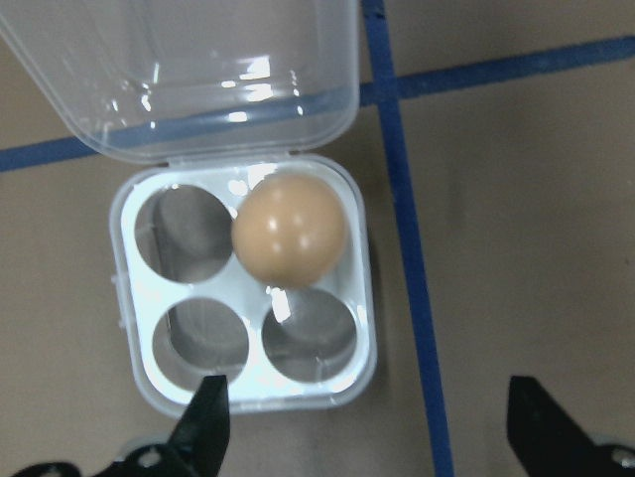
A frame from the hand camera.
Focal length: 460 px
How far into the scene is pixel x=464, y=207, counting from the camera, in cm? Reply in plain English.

The distance from the camera to pixel x=464, y=207 is 22.1 cm.

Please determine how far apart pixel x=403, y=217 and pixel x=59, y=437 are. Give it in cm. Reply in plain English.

The segment joining pixel x=403, y=217 and pixel x=59, y=437 has a length of 20.8 cm.

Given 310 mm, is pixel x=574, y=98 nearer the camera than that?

yes

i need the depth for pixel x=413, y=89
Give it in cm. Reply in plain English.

The estimated depth of pixel x=413, y=89 from the camera is 21.5 cm.

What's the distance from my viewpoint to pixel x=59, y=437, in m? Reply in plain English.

The camera sees pixel x=59, y=437 at a depth of 0.235 m.

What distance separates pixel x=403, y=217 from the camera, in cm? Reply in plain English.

The depth of pixel x=403, y=217 is 22.1 cm.

